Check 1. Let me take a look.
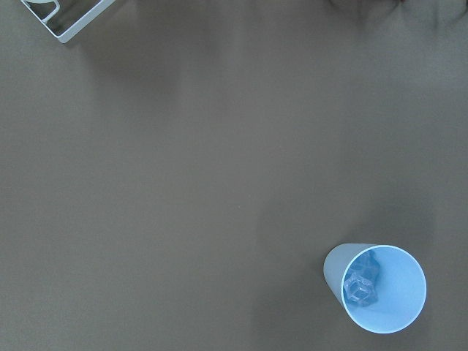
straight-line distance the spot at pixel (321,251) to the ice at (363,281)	5.3 cm
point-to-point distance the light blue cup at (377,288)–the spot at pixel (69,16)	44.4 cm
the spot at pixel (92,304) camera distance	35.9 cm
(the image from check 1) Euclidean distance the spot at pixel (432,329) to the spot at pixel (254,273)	21.0 cm
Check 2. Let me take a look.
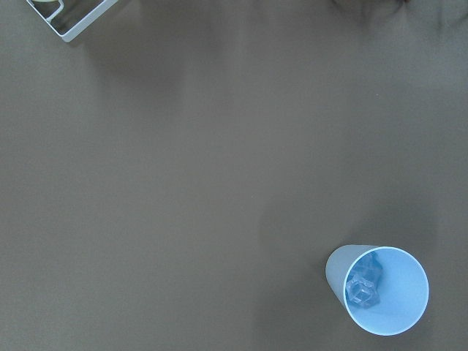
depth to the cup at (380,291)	36.0 cm
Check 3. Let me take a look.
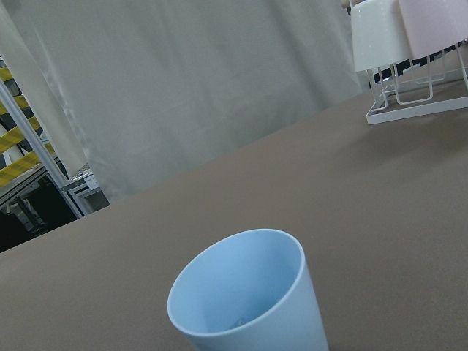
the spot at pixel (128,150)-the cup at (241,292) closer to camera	the cup at (241,292)
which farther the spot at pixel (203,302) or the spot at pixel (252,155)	the spot at pixel (252,155)
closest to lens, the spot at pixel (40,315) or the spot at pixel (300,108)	the spot at pixel (40,315)
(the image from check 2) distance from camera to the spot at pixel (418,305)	31.7 cm
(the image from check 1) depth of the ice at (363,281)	36.6 cm
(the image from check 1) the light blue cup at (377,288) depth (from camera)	36.2 cm
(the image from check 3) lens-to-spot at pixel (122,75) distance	114.5 cm
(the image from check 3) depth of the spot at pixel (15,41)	124.5 cm
